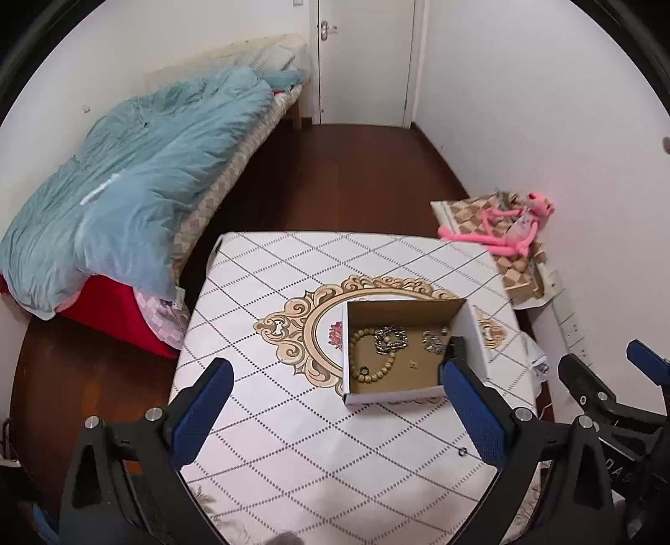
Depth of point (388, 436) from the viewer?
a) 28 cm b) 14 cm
a)
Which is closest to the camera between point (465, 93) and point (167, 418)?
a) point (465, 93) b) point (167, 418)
b)
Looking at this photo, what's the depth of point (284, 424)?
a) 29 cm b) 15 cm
a)
